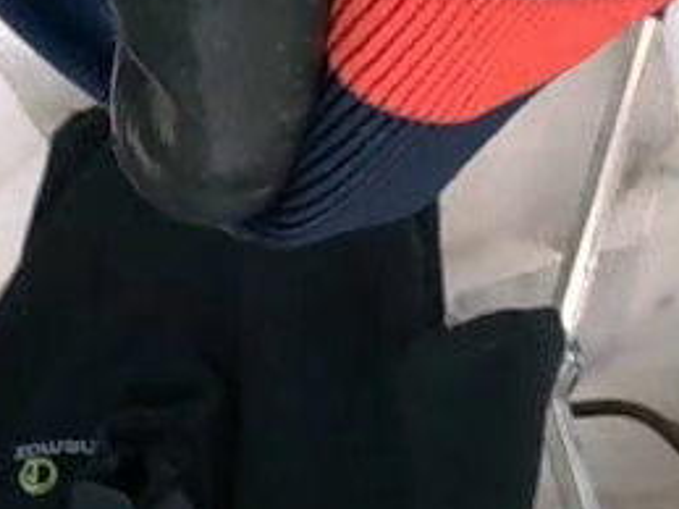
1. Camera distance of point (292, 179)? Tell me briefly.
Close to 7.9 centimeters.
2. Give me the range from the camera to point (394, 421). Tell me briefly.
Roughly 60.2 centimeters.
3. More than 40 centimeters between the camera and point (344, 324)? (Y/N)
Y
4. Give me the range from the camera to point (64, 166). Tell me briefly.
Point (64, 166) sits about 86.0 centimeters away.
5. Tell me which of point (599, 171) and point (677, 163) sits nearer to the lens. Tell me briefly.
Pretty sure it's point (599, 171).
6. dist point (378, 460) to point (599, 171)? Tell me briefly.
About 47.1 centimeters.
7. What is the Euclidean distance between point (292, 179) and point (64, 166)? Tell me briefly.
About 81.6 centimeters apart.
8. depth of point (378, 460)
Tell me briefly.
Maybe 59.1 centimeters.
